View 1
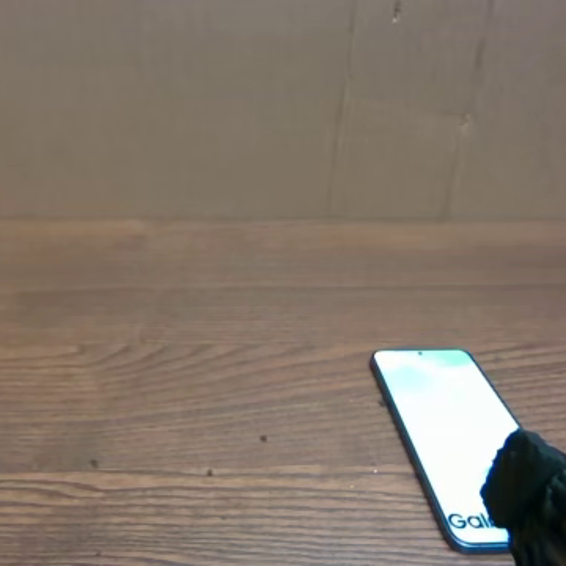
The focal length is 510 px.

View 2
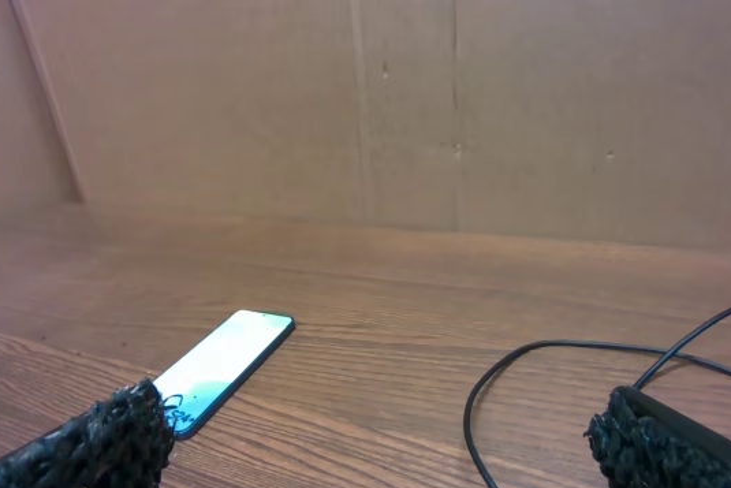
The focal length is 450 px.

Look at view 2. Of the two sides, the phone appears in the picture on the left.
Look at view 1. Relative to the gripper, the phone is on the right.
